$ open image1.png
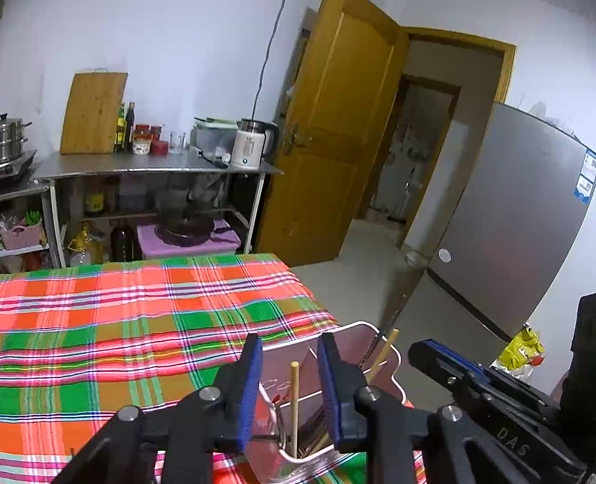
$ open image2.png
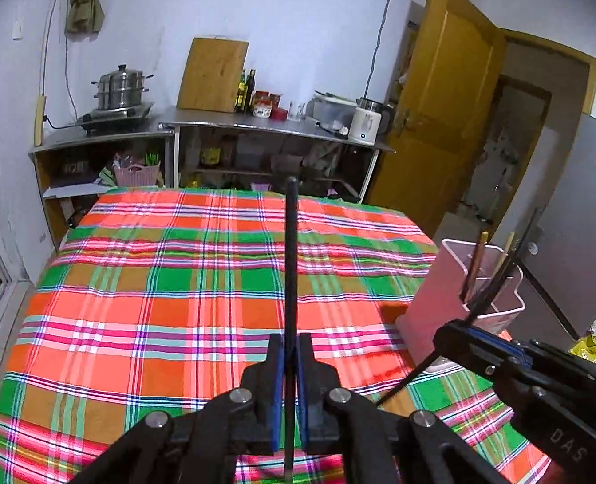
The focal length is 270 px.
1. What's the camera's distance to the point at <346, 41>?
4.4 feet
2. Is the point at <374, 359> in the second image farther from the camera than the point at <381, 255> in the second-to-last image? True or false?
false
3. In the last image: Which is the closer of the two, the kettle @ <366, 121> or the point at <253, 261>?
the point at <253, 261>
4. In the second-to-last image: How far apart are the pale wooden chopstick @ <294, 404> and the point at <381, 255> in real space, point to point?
8.5 feet
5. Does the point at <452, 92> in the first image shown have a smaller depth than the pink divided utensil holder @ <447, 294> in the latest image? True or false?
false
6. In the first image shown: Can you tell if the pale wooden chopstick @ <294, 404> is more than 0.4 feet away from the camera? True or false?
true
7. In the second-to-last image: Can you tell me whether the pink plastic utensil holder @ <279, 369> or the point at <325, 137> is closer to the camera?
the pink plastic utensil holder @ <279, 369>
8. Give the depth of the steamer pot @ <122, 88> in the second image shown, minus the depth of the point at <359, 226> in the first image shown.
-7.5 feet
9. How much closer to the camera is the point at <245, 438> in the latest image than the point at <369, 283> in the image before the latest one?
6.6 feet
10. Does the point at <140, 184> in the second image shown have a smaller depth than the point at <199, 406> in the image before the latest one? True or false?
false
